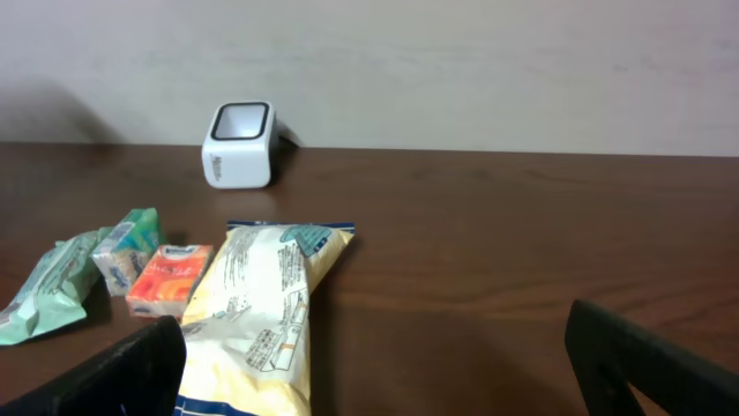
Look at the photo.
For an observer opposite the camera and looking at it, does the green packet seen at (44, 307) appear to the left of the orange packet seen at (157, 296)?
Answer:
No
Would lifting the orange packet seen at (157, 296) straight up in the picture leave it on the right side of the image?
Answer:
No
